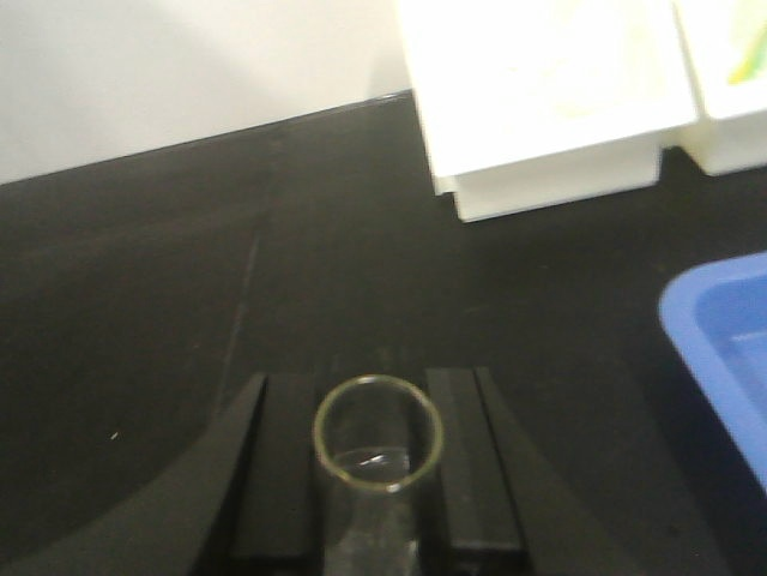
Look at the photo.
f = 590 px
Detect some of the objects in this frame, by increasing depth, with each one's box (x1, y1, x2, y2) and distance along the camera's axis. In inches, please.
1. blue plastic tray: [660, 252, 767, 492]; 10.7 in
2. white plastic bin: [676, 0, 767, 175]; 13.3 in

